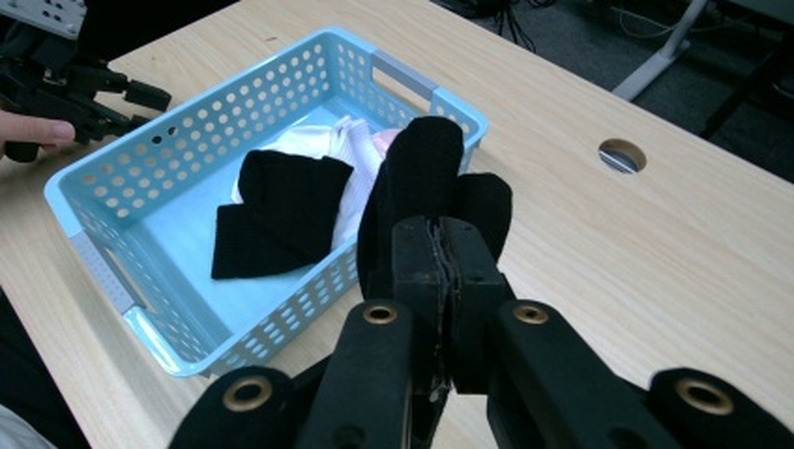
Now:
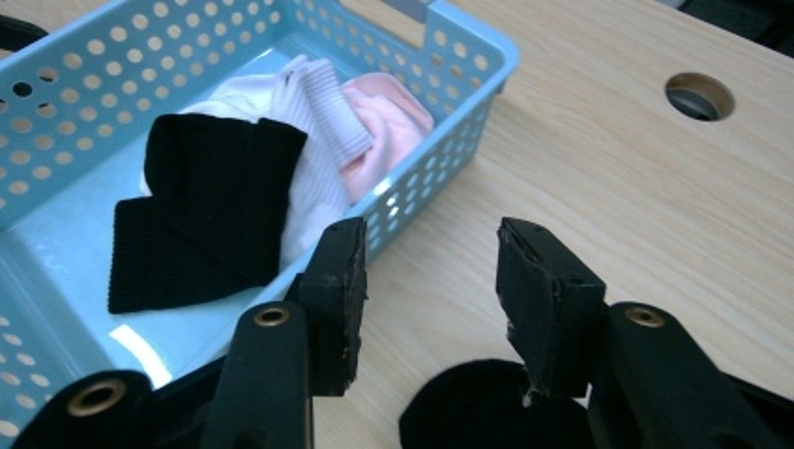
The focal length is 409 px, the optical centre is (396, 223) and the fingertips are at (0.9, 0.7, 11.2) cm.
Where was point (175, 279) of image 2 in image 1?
[257, 258]
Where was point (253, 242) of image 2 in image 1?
[315, 233]
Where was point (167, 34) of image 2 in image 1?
[258, 97]
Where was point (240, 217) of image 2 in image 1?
[305, 219]
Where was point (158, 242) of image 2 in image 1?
[246, 233]
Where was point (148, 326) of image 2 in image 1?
[236, 288]
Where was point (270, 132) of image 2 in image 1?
[329, 166]
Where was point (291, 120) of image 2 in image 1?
[342, 158]
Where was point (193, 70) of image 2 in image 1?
[269, 120]
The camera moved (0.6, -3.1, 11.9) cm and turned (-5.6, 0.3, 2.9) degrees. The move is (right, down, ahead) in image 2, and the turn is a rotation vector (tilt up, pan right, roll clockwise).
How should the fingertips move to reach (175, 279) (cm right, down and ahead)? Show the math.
Same point in image 1: (257, 258)
Lens distortion: small
With the camera's turn undone = (257, 258) rotated by (5.6, -0.3, -2.9) degrees = (256, 225)
Disparity in x = 256 - 175 = 81 px
Pixels from centre = 256 - 396 = -140 px
Depth = (focal length * move right - pixels from centre * move ahead) / disparity = (409 * 0.6 - (-140) * 11.9) / 81 = (245.4 - (-1666)) / 81 = 1911.4 / 81 = 23.6 cm
Right of the camera = (x - centre x) * depth / focal length = (175 - 396) * 23.6 / 409 = -12.8 cm
Down from the camera = (y - centre y) * depth / focal length = (279 - 223) * 23.6 / 409 = 3.2 cm
Offset = (right, down, depth) - fingertips = (-12.8, 3.2, 23.6) - (0.9, 0.7, 11.2) = (-13.7, 2.5, 12.4) cm
If I closed now, would that point be between the fingertips? no
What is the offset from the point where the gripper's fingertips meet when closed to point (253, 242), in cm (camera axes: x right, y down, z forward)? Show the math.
Same point in image 1: (315, 233)
Lens distortion: small
With the camera's turn undone = (315, 233) rotated by (5.6, -0.3, -2.9) degrees = (312, 197)
Disparity in x = 312 - 253 = 59 px
Pixels from centre = 312 - 396 = -84 px
Depth = (focal length * move right - pixels from centre * move ahead) / disparity = (409 * 0.6 - (-84) * 11.9) / 59 = (245.4 - (-999.6)) / 59 = 1245 / 59 = 21.1 cm
Right of the camera = (x - centre x) * depth / focal length = (253 - 396) * 21.1 / 409 = -7.4 cm
Down from the camera = (y - centre y) * depth / focal length = (242 - 223) * 21.1 / 409 = 1.0 cm
Offset = (right, down, depth) - fingertips = (-7.4, 1.0, 21.1) - (0.9, 0.7, 11.2) = (-8.3, 0.3, 9.9) cm
If I closed now, would that point be between the fingertips? no
